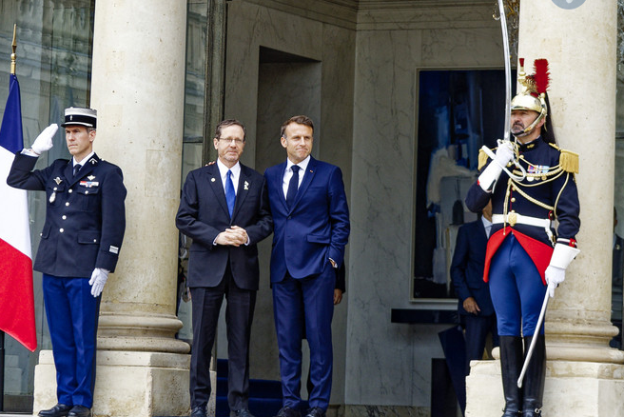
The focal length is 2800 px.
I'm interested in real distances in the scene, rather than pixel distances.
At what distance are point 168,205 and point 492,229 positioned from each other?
337 centimetres

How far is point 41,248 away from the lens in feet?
62.3

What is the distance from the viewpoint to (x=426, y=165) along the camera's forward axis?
97.8 ft

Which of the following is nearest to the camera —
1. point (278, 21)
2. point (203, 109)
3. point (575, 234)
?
point (575, 234)

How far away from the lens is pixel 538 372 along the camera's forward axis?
55.1 feet

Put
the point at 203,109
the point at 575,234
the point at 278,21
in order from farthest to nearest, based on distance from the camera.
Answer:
the point at 278,21 > the point at 203,109 > the point at 575,234

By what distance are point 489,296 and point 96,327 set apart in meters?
5.53

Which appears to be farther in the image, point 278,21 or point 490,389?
point 278,21

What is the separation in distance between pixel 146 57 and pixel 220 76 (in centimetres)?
396

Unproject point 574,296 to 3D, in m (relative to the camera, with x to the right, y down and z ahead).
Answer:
(1.67, 0.56, 17.83)

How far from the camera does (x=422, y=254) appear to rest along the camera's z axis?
29.6 metres

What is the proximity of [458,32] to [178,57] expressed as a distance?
1001cm

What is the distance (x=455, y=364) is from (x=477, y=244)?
3.63 metres

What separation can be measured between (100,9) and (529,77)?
4047mm

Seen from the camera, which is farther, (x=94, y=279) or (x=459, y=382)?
(x=459, y=382)

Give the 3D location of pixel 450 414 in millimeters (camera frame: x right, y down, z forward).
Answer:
(1375, 2046, 27828)

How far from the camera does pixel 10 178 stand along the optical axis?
19.3 metres

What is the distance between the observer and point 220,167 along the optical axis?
1850cm

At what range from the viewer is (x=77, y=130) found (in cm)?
1904

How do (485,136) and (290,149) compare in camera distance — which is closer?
(290,149)

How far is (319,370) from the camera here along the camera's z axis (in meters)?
17.6

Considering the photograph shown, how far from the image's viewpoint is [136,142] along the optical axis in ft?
64.7

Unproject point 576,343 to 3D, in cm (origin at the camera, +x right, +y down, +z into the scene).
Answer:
(167, 85, 1769)
